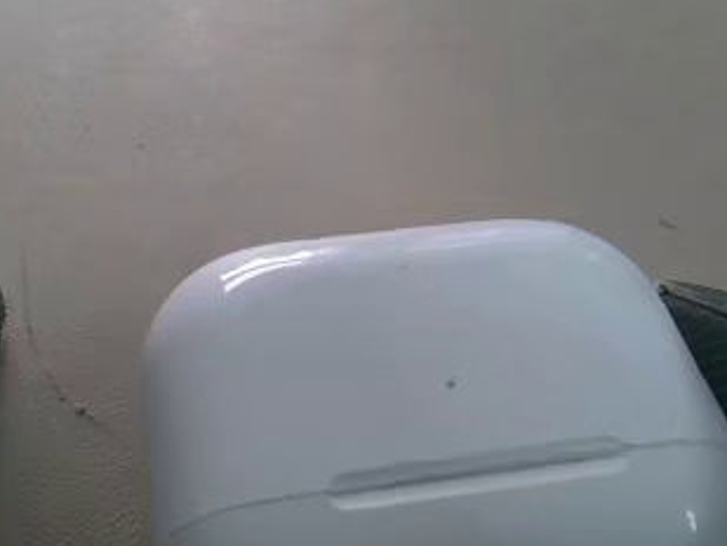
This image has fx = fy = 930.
If you measured straight from point (304, 229) to the white case at pixel (445, 455) with a ruler, what would you get? Measure in meters. A rough figure will do.
=> 0.04
If you measured straight from point (69, 389) to point (601, 490) with a ruler, what would you get? Measure in meters. A rough figure will do.
=> 0.05
If you measured straight from point (64, 307) to point (241, 391) with a ruler, what would you get? Measure in meters. A rough figure will do.
=> 0.03
How far does the white case at pixel (445, 455) lie from the point of view of this shot? Measure in meters. A rough figure will do.
=> 0.08
Give me the range from the camera to point (342, 347). Measure in meters. A rough figure will do.
=> 0.08
